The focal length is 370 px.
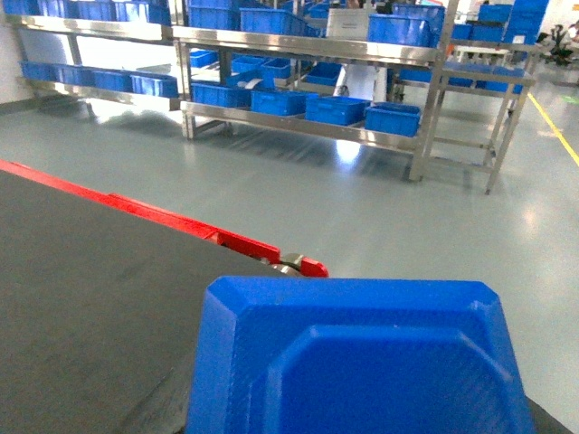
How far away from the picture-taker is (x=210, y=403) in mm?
69

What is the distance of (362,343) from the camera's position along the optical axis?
6.2cm

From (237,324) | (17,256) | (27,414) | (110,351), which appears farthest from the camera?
(17,256)

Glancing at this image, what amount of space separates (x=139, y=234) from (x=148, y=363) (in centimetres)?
22.2

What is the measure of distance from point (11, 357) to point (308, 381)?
372 millimetres

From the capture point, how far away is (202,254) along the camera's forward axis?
18.44 inches

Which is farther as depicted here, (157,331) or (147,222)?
(147,222)

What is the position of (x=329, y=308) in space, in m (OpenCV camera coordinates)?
(0.006, 0.016, 0.071)

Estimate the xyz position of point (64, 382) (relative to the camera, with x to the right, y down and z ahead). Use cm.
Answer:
(-19.3, 13.0, 30.0)

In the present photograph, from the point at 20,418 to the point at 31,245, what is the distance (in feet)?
0.863

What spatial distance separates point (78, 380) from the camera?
0.304 meters

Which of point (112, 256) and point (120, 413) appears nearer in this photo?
point (120, 413)

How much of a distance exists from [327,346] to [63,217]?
586 millimetres

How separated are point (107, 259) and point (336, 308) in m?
0.451

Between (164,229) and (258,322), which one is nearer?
(258,322)

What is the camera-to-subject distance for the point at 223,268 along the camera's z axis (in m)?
0.448

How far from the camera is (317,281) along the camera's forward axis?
0.258ft

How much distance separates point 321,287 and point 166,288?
14.60 inches

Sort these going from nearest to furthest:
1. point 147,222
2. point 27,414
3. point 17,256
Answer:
point 27,414
point 17,256
point 147,222

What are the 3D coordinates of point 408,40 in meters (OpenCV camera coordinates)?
(0.684, -1.159, 2.260)

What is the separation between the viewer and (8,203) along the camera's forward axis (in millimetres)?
557

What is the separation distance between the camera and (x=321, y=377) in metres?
0.059

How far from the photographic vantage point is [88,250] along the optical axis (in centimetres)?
46.4
